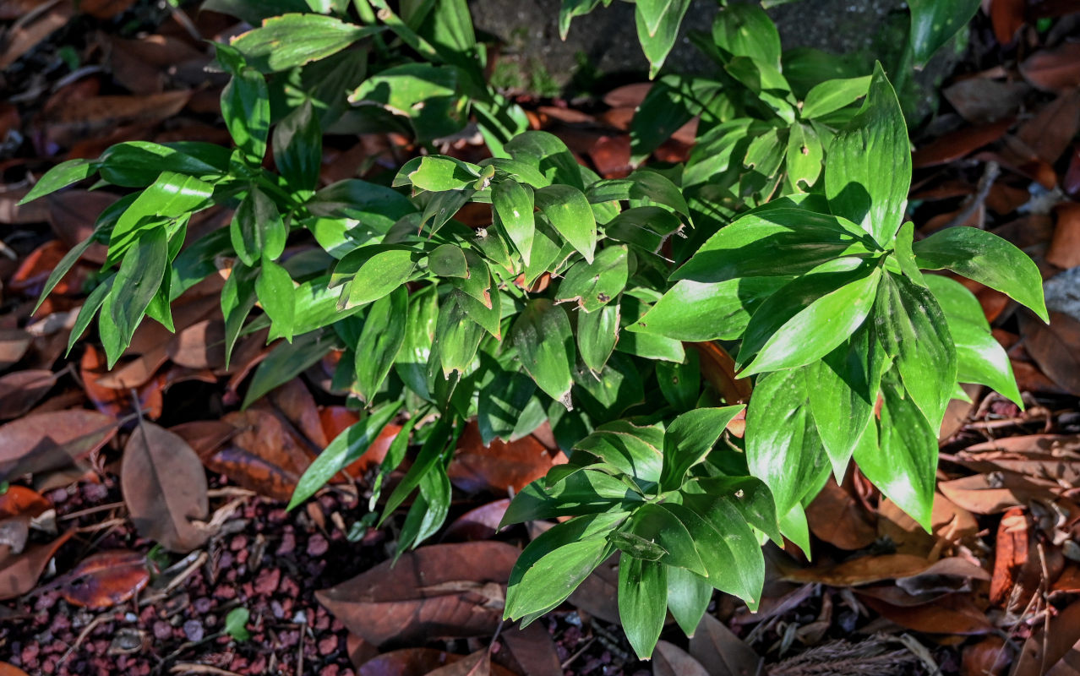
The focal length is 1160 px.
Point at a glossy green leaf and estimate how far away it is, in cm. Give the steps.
Position in the image: (870, 163)
Opposite edges: (866, 230), (879, 64)
Size in the image = sqrt((879 - 866)^2 + (230 - 64)^2) = 167 px
Actual size ≈ 11.2 cm
Distance from the camera = focal length * actual size / size in the image = 1160 * 11.2 / 167 = 77.8 cm
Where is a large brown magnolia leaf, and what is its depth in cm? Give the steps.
Position in the image: (426, 593)
Opposite edges: (333, 613), (508, 578)
Size in the image = sqrt((508 - 333)^2 + (613 - 578)^2) = 178 px
Actual size ≈ 16.0 cm
Distance from the camera = focal length * actual size / size in the image = 1160 * 16.0 / 178 = 104.3 cm
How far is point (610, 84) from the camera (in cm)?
133.2
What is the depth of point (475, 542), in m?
1.07
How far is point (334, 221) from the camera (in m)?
0.90
